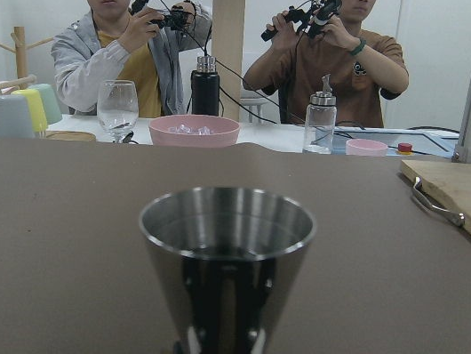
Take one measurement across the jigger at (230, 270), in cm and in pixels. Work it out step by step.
Actual size ≈ 5.2 cm
Edge pixels: (156, 270), (298, 270)
Apparent size = 298 - 156 = 142 px
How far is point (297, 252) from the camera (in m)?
0.15
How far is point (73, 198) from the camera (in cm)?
47.1
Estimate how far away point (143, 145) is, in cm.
68.7
